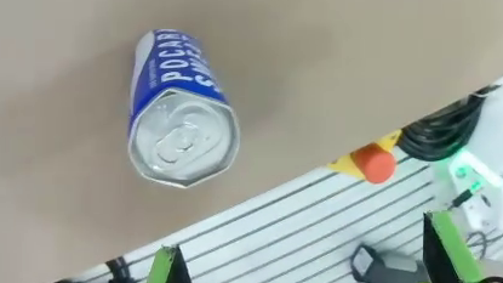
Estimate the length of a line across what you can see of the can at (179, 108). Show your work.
Actual size: about 4.8 cm
Endpoints: (131, 108), (230, 108)
Size in pixels = 230 - 131 = 99 px
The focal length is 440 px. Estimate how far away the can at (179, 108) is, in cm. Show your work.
Depth = focal length * actual size / size in pixels = 440 * 4.8 / 99 = 21.3 cm
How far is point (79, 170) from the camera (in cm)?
32.3
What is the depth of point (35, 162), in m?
0.308
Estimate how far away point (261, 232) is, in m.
0.556
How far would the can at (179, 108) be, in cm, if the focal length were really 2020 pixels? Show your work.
Depth = focal length * actual size / size in pixels = 2020 * 4.8 / 99 = 97.9 cm
